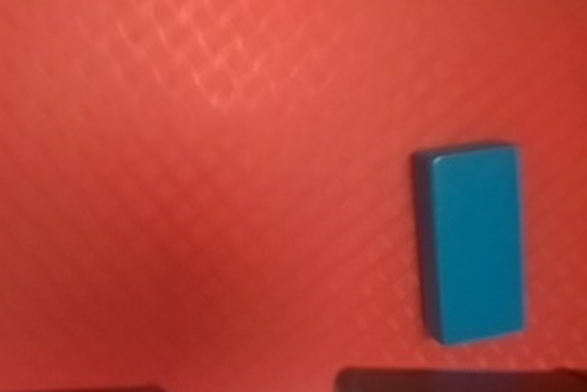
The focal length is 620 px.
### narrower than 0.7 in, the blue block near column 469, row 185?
No.

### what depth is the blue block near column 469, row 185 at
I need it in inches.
About 7.4 in.

